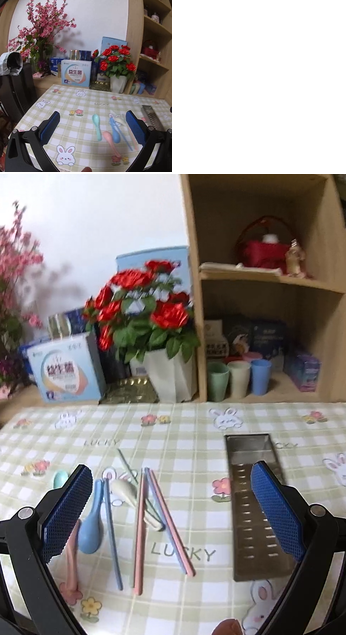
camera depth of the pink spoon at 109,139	28.3 centimetres
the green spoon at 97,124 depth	36.8 centimetres
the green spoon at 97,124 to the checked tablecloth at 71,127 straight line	12.4 centimetres
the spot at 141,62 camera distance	81.4 centimetres
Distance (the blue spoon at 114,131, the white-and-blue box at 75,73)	56.8 centimetres
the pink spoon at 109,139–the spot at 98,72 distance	71.2 centimetres
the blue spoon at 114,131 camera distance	32.0 centimetres
